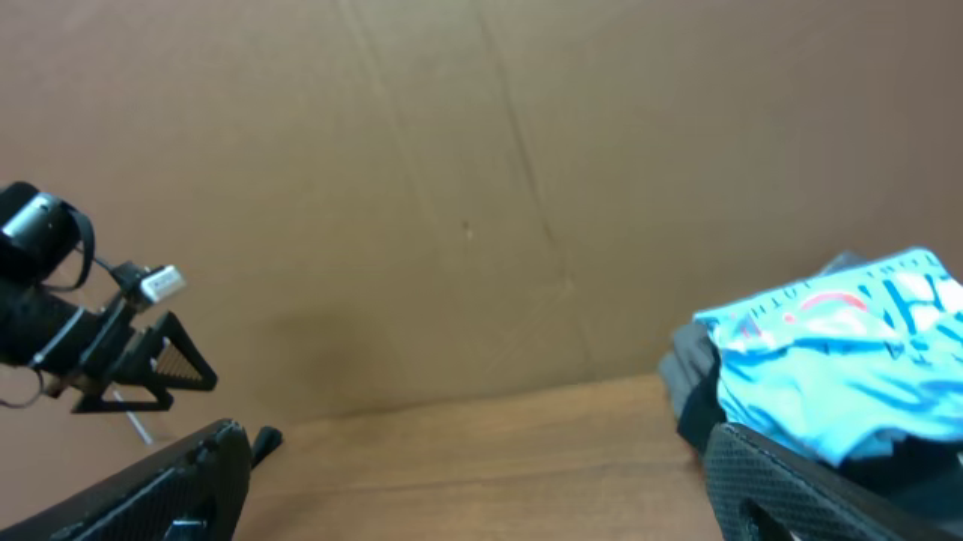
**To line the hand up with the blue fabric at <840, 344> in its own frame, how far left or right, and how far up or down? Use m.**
To center the blue fabric at <840, 344> on the tool axis, the gripper moves 0.280 m to the right and 0.138 m down.

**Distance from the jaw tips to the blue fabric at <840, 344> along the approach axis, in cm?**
Approximately 24.7 cm.

